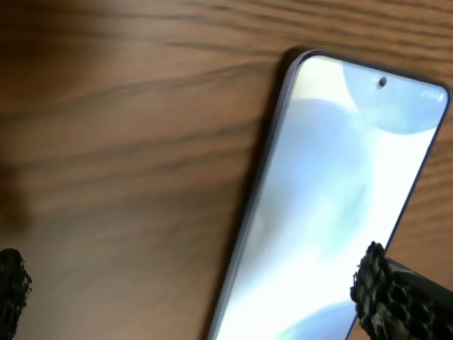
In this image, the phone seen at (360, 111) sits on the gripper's right.
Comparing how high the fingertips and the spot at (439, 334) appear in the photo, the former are higher.
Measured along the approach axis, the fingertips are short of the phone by 4.7 cm.
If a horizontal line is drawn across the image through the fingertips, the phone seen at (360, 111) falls above it.
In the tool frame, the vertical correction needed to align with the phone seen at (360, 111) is 2.8 cm up.
